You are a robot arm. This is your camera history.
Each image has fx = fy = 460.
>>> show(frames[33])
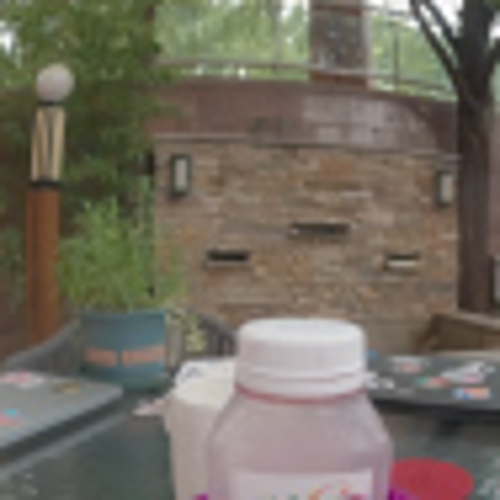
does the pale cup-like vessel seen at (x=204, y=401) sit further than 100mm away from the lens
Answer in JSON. {"estimate": true}
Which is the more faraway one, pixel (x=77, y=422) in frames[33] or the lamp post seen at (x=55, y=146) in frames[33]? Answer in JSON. {"estimate": "lamp post seen at (x=55, y=146) in frames[33]"}
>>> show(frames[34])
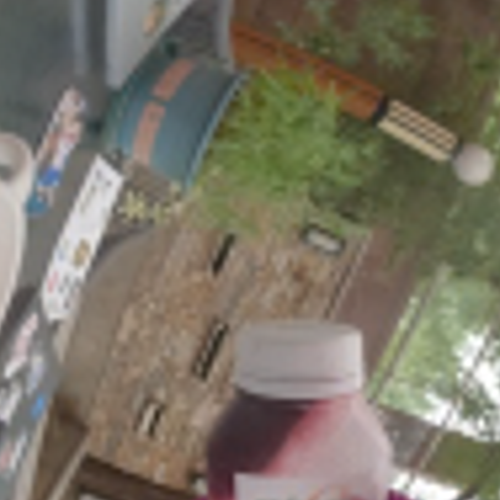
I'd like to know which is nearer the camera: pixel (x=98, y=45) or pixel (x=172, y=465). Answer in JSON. {"estimate": "pixel (x=98, y=45)"}
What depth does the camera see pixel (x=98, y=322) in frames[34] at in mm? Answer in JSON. {"estimate_mm": 3244}
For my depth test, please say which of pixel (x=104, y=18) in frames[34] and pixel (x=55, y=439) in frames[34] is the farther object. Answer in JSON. {"estimate": "pixel (x=55, y=439) in frames[34]"}
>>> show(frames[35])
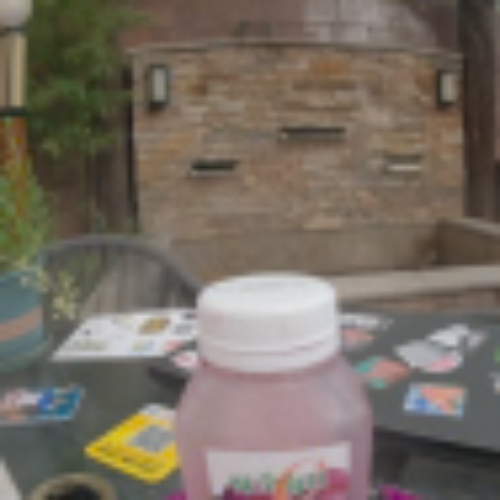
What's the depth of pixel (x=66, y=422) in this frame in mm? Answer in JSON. {"estimate_mm": 361}
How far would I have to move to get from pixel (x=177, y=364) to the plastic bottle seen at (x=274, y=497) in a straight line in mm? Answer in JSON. {"estimate_mm": 315}
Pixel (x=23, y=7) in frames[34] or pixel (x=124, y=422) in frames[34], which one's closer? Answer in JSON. {"estimate": "pixel (x=23, y=7) in frames[34]"}
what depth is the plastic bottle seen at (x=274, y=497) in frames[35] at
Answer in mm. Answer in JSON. {"estimate_mm": 113}
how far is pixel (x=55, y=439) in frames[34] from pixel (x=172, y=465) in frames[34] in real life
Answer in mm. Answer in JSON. {"estimate_mm": 951}
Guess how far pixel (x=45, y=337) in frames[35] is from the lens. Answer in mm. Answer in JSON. {"estimate_mm": 537}
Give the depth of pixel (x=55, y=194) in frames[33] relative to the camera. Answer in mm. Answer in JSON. {"estimate_mm": 2415}
